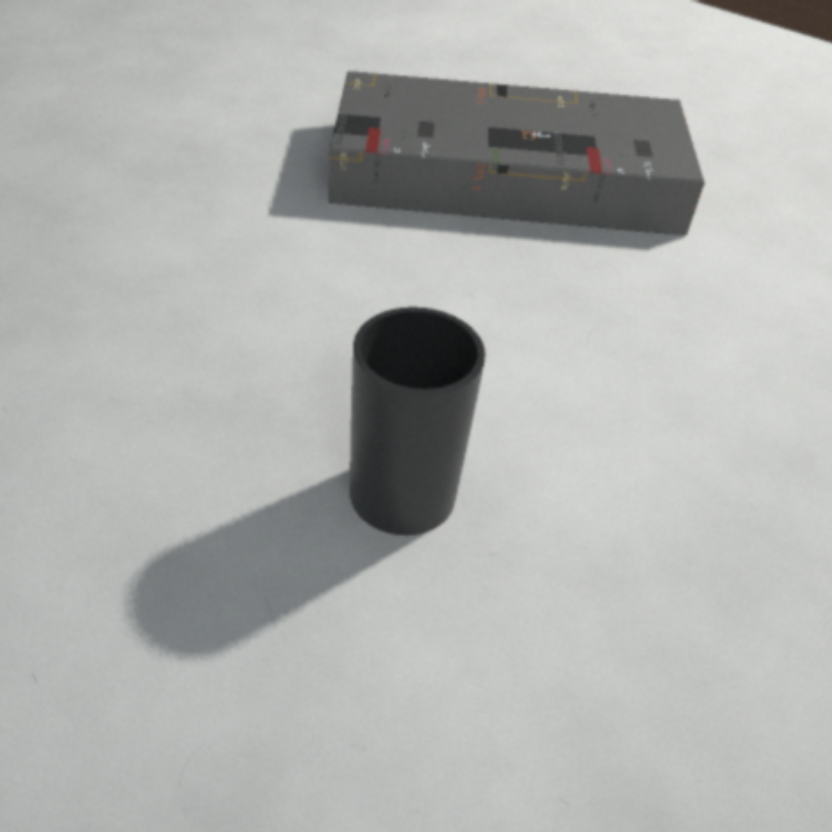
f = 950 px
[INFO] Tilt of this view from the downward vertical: 45 deg
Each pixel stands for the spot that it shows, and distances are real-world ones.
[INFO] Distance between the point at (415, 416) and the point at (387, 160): 18 centimetres
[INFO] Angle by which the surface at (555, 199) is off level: 90 deg
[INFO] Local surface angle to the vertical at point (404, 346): 1 deg
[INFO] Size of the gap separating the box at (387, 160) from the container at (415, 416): 14 centimetres
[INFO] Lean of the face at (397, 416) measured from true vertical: 1 deg
